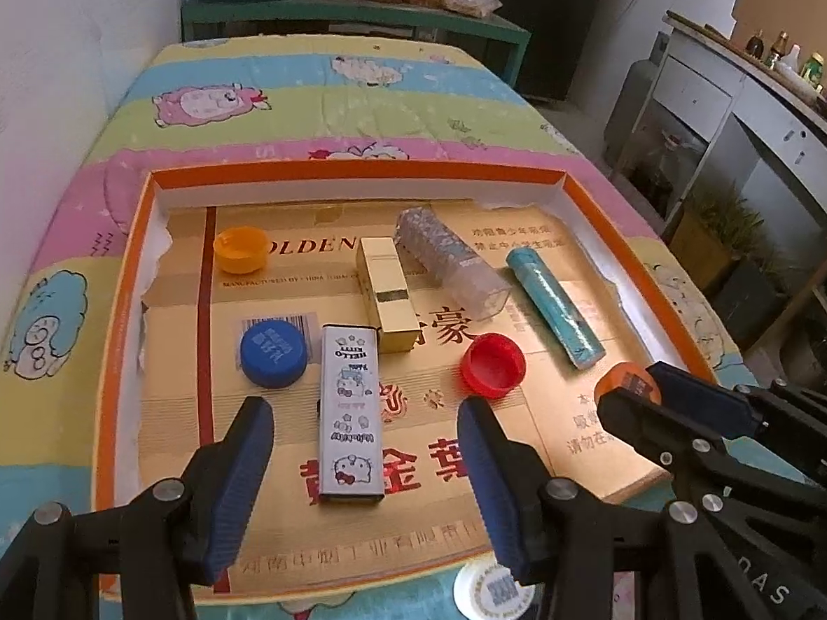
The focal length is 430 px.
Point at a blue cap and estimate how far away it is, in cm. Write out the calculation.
Position in the image: (272, 353)
Endpoints: (271, 317), (276, 389)
Size in pixels = √((276 − 271)² + (389 − 317)²) = 72 px
Physical size ≈ 3.2 cm
Distance = focal length × physical size / size in pixels = 430 × 3.2 / 72 = 19.1 cm
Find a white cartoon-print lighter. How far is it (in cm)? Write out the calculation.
Position in the image: (351, 415)
Endpoints: (319, 414), (380, 412)
Size in pixels = √((380 − 319)² + (414 − 412)²) = 61 px
Physical size ≈ 2.5 cm
Distance = focal length × physical size / size in pixels = 430 × 2.5 / 61 = 17.6 cm
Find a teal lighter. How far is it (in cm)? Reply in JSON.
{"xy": [556, 306], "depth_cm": 22.7}
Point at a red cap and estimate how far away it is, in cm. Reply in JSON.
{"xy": [493, 364], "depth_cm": 20.1}
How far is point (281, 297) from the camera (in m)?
0.218
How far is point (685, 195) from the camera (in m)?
1.067
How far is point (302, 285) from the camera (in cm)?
22.6
